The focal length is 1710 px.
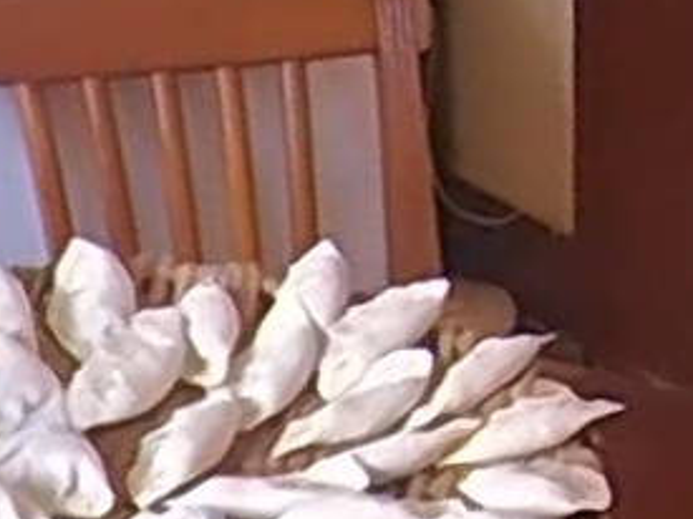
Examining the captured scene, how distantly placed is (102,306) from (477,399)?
213 millimetres

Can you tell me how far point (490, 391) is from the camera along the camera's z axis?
0.767 metres

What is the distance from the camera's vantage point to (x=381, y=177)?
151.0 centimetres

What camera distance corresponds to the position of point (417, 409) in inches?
30.87

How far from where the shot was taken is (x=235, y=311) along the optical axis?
2.834 ft

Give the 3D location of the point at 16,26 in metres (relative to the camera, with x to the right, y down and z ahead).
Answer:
(-0.244, -0.174, 1.373)

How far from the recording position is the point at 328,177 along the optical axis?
149.7cm

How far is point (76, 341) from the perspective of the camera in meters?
0.878

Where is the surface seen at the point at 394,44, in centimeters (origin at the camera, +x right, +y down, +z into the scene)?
(4.2, -17.9, 145.7)

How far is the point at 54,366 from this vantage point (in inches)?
34.18

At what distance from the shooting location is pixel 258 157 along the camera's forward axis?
1.474 meters

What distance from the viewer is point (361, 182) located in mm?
1504

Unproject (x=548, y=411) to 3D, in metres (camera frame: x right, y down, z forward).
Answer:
(0.085, 0.065, 0.724)
